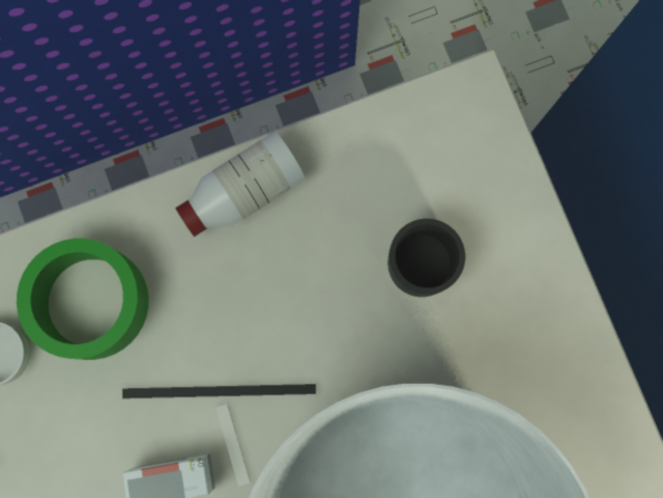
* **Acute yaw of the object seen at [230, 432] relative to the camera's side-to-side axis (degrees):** 73
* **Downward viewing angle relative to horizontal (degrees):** 82
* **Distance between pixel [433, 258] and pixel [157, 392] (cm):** 26.5
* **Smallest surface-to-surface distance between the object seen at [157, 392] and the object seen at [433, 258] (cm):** 11.0
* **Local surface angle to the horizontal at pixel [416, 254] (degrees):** 0
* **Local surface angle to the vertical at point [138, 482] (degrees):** 90
